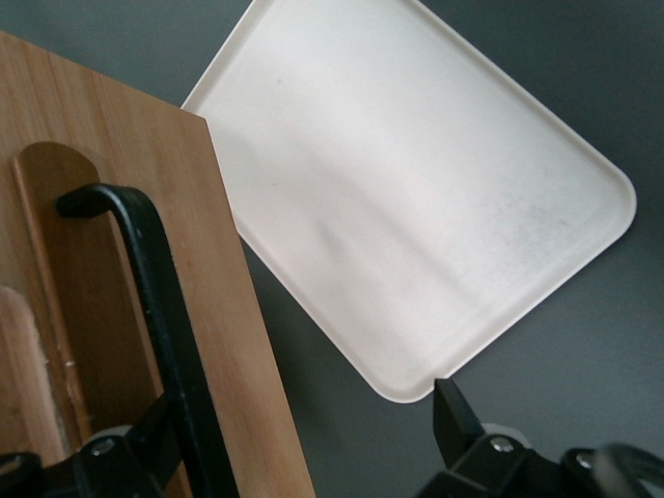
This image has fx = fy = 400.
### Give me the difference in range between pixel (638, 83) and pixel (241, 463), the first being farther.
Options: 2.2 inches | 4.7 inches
4.7 inches

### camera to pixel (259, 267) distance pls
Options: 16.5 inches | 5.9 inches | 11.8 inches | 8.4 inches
16.5 inches

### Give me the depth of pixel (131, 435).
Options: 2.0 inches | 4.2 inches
4.2 inches

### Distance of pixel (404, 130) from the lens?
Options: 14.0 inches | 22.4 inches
14.0 inches

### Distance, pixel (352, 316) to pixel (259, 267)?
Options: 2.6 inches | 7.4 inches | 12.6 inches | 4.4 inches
4.4 inches

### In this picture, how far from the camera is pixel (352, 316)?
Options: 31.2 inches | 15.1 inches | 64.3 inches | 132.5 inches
15.1 inches

